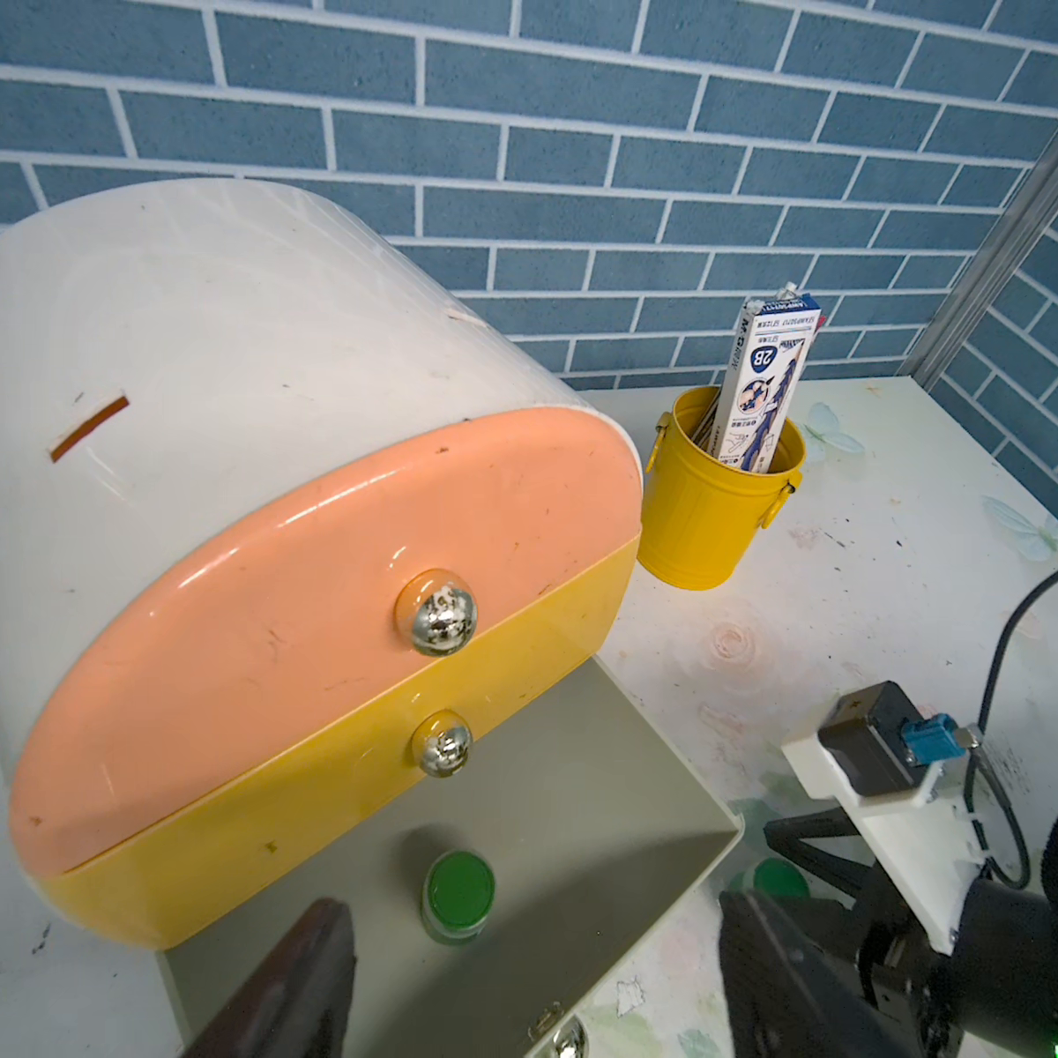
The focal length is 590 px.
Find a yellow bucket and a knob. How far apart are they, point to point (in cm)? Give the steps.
Yellow bucket: pixel (707, 509), depth ~ 42.4 cm
Knob: pixel (436, 604), depth ~ 16.2 cm
Offset in the image plane ~ 15.7 cm
Depth offset = 42.4 - 16.2 = 26.2 cm
Straight-line distance = sqrt(offset in the image plane**2 + depth offset**2) = sqrt(15.7**2 + 26.2**2) = 30.5 cm
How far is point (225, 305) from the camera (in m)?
0.173
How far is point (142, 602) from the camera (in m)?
0.129
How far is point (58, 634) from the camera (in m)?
0.135
